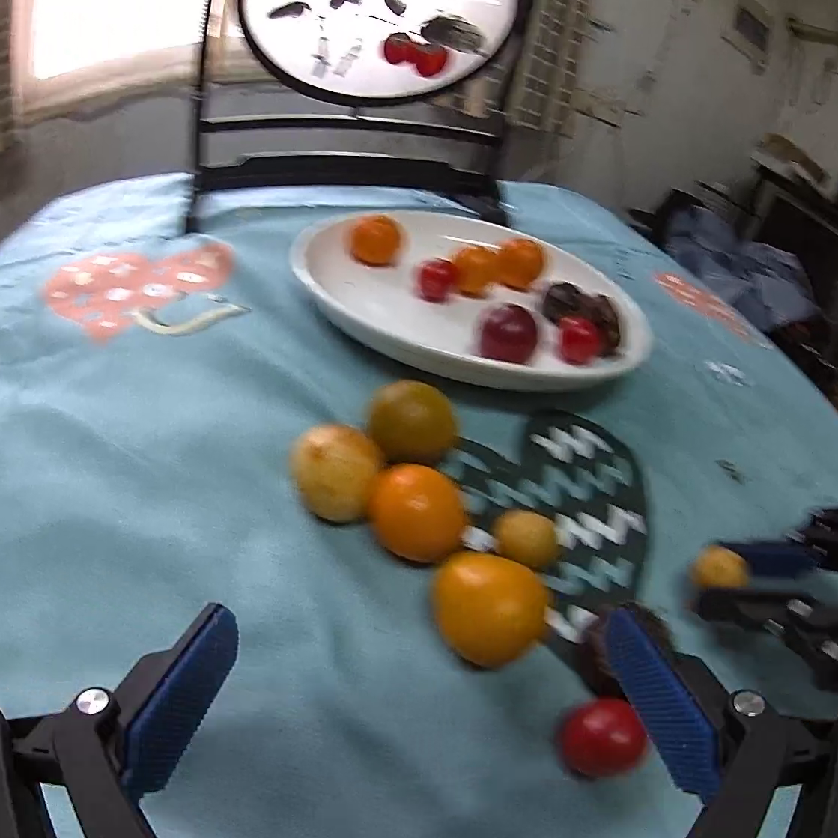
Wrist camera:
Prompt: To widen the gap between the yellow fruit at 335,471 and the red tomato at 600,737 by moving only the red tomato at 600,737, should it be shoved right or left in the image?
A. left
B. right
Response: B

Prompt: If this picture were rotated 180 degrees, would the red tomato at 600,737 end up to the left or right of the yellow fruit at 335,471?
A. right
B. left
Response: B

